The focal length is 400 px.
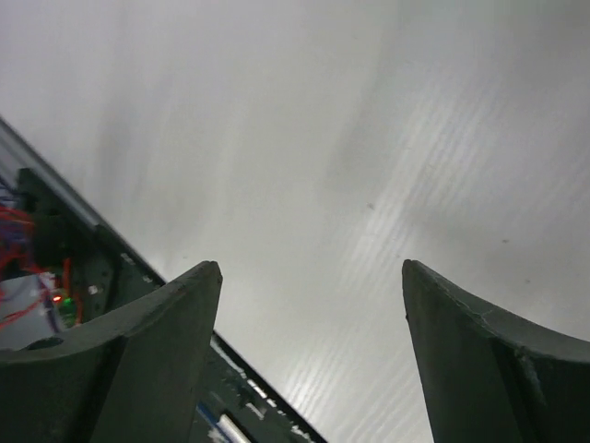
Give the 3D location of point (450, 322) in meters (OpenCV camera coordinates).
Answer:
(0.038, 0.024, 0.094)

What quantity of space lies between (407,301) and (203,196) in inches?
7.64

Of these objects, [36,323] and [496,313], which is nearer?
[496,313]

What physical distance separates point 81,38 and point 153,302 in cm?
35.2

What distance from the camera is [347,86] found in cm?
21.7

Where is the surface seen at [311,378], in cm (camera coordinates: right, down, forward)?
(1.1, 10.2, 25.7)

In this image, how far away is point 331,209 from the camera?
232mm

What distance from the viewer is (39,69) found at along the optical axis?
1.354 feet

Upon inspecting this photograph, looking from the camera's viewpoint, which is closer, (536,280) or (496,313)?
(496,313)

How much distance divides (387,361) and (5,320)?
0.559 meters

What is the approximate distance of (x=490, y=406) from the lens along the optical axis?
73 mm

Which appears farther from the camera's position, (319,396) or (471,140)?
(319,396)

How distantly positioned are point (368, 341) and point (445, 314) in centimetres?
13.9

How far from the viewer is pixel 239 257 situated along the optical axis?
0.281m

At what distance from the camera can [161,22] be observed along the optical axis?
297mm

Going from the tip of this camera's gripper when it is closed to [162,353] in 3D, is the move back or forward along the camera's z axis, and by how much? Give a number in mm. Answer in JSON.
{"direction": "back", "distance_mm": 55}

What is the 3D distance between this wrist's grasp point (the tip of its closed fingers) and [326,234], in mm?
88

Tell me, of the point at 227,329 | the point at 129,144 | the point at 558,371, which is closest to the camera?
the point at 558,371

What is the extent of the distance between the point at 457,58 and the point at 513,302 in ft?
0.382

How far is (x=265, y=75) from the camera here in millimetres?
248

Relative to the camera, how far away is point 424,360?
0.118 m

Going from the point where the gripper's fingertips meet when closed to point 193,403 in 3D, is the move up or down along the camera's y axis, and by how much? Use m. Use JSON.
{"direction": "down", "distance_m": 0.038}

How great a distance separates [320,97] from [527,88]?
0.106 metres

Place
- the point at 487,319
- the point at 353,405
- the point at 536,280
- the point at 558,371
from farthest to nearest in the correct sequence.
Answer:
1. the point at 353,405
2. the point at 536,280
3. the point at 487,319
4. the point at 558,371

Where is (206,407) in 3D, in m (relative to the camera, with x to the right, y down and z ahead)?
(-0.071, 0.150, 0.322)

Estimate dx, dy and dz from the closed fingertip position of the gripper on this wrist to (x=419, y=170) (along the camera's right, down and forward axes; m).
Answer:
(0.058, -0.043, 0.049)

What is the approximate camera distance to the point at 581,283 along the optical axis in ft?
0.538
